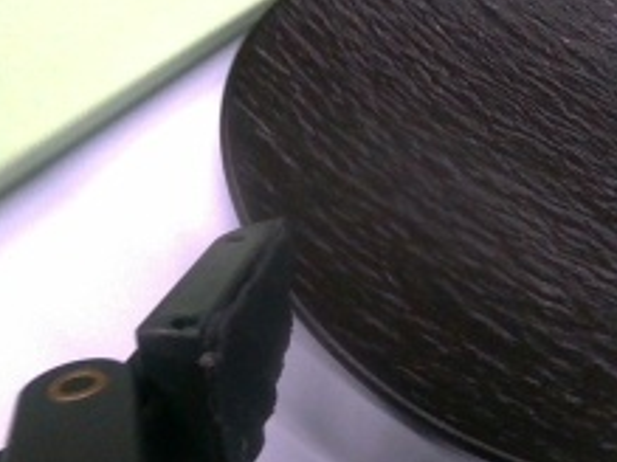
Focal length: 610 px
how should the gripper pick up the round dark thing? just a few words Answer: grip it by the rim
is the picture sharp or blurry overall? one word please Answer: blurry
Which of the two, the spot at column 71, row 246 or the spot at column 100, row 97, is further from the camera? Answer: the spot at column 100, row 97
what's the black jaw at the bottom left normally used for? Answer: it's normally used for gripping and picking things up.
From the camera's viewpoint, is the spot at column 373, row 387 closer in than the dark plate located at column 542, row 181? Answer: yes
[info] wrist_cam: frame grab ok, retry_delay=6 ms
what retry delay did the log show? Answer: the log showed a retry delay of 6 ms.
